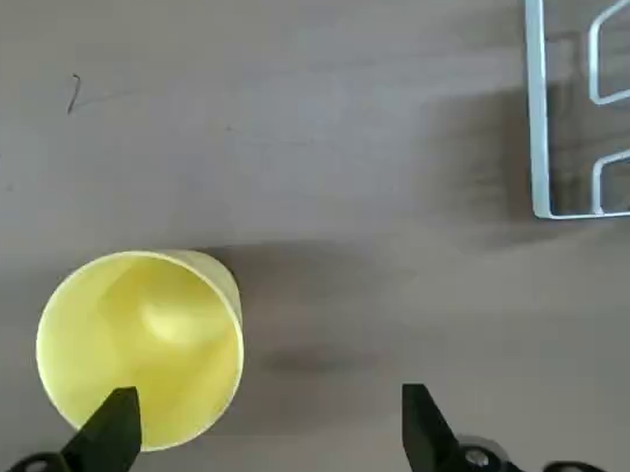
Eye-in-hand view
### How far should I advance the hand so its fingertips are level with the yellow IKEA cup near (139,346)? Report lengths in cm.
Around 7cm forward.

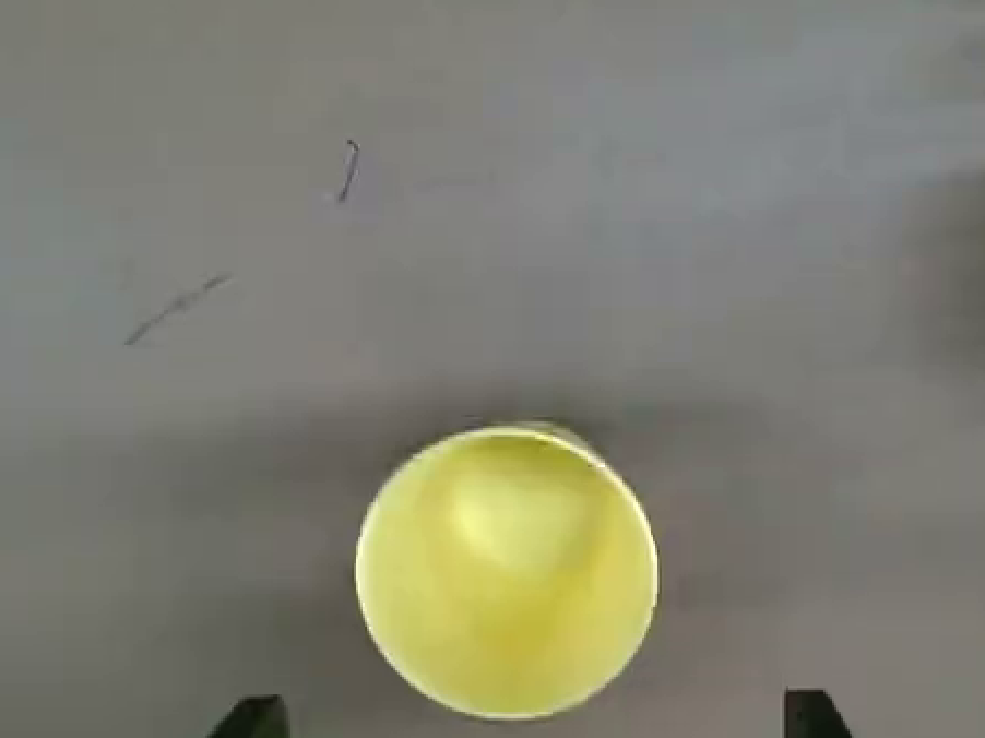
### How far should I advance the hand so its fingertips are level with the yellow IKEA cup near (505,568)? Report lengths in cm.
Around 13cm forward.

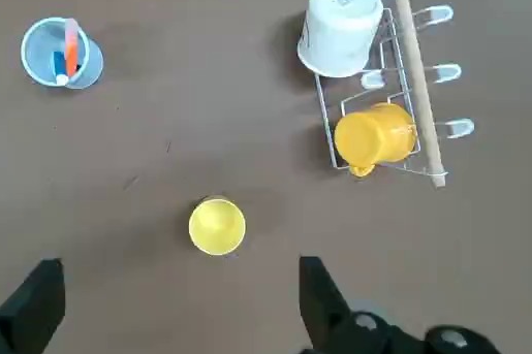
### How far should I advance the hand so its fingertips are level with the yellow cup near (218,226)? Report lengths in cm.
Around 41cm forward.

